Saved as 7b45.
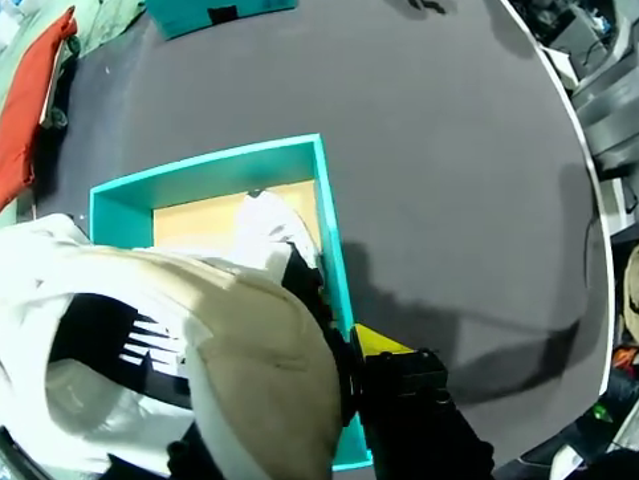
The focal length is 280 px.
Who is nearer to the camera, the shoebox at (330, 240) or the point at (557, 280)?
Of the two, the shoebox at (330, 240) and the point at (557, 280), the one nearest the camera is the shoebox at (330, 240).

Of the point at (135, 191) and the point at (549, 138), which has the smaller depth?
Between the point at (135, 191) and the point at (549, 138), the one that comes first in depth is the point at (135, 191).

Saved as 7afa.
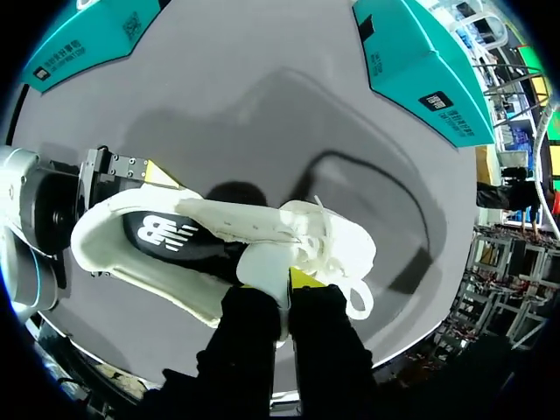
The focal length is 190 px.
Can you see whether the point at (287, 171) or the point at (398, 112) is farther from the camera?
Between the point at (287, 171) and the point at (398, 112), the more distant from the lens is the point at (398, 112).

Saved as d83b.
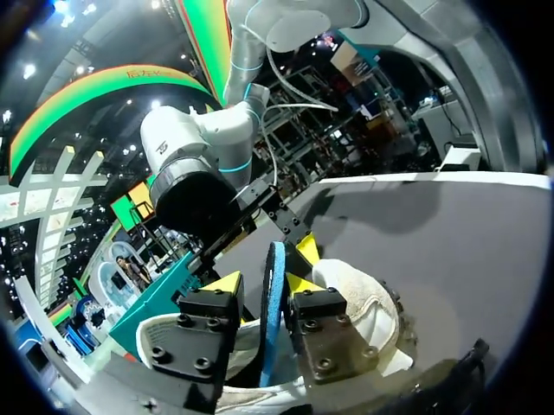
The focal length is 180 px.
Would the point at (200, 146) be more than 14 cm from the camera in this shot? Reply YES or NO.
YES

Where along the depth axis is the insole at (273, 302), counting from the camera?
Seen from the camera, the insole at (273, 302) lies at a depth of 9.2 cm.

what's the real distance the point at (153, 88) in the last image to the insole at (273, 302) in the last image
distance from the point at (153, 88) in the last image to the insole at (273, 302) in the last image is roughly 554.0 cm

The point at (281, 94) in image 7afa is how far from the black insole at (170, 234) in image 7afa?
The point at (281, 94) in image 7afa lies at a distance from the black insole at (170, 234) in image 7afa of about 20.3 cm.

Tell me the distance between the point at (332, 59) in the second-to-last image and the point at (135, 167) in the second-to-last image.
The distance from the point at (332, 59) in the second-to-last image to the point at (135, 167) in the second-to-last image is 30.5 cm.

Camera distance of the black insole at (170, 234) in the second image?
Measured from the camera, the black insole at (170, 234) in the second image is 14.3 cm away.

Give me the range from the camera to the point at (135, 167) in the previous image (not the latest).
The point at (135, 167) in the previous image (not the latest) is at a depth of 13.0 cm.

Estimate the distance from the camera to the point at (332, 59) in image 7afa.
The camera sees the point at (332, 59) in image 7afa at a depth of 22.3 cm.

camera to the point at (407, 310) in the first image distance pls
Looking through the camera, the point at (407, 310) in the first image is about 38.8 cm away.

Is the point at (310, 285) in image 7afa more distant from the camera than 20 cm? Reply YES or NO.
NO

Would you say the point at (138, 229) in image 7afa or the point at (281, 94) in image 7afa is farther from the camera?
Comparing the point at (281, 94) in image 7afa and the point at (138, 229) in image 7afa, the more distant object is the point at (281, 94) in image 7afa.

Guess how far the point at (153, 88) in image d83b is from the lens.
The distance from the camera to the point at (153, 88) in image d83b is 336.2 cm.

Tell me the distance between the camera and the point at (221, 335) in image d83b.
The distance from the camera to the point at (221, 335) in image d83b comes out to 6.0 cm.

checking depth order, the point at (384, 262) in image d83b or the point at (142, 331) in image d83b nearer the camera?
For the point at (384, 262) in image d83b versus the point at (142, 331) in image d83b, closer to the camera is the point at (142, 331) in image d83b.

